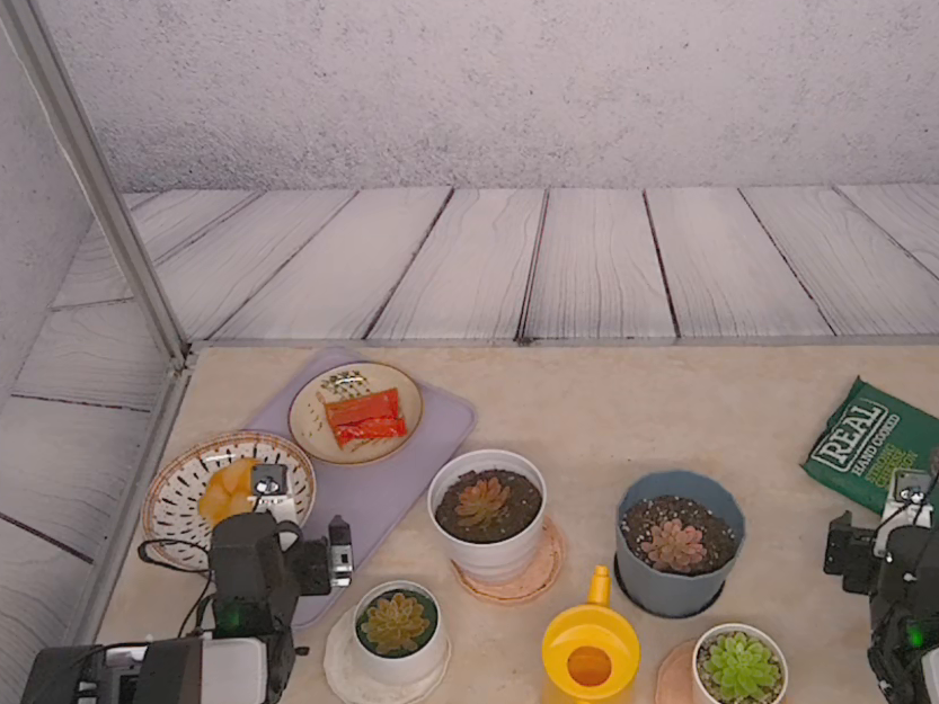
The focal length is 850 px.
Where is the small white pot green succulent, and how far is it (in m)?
(740, 671), 0.799 m
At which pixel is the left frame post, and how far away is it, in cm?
(47, 44), 91.9 cm
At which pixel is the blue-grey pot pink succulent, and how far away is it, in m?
(681, 532), 0.908 m
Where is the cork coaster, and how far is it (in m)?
(543, 571), 0.990 m
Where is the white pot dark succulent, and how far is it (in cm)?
(487, 506), 92.9 cm
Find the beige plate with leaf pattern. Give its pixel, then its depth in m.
(355, 412), 1.121 m
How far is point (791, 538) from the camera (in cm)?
102.5
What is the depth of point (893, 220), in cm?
111.2
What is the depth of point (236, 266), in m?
1.168
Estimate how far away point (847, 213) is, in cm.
111.0
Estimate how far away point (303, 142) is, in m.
1.033
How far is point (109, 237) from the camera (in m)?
1.092
